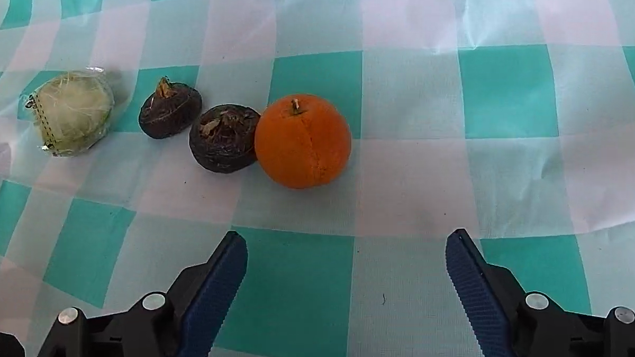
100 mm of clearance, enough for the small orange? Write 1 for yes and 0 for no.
1

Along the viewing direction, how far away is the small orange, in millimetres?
134 mm

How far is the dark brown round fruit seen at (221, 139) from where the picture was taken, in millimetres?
150 mm

